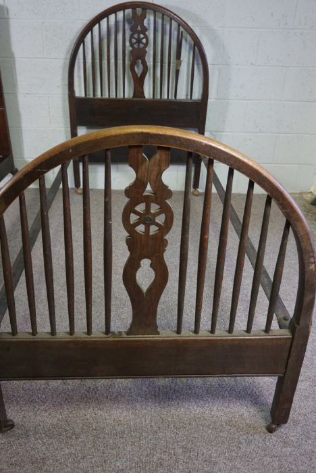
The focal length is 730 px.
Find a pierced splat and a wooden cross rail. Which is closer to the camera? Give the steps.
Pierced splat: pixel (146, 235), depth ≈ 165.2 cm
Wooden cross rail: pixel (252, 255), depth ≈ 226.8 cm
Comparison: 165.2 < 226.8
Closer: pierced splat
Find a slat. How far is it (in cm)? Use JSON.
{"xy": [107, 241], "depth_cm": 166.7}
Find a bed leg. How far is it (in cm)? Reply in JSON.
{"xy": [288, 381], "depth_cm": 182.7}
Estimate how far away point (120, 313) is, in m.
2.38
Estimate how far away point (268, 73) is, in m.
3.20
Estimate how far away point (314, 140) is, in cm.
338.0
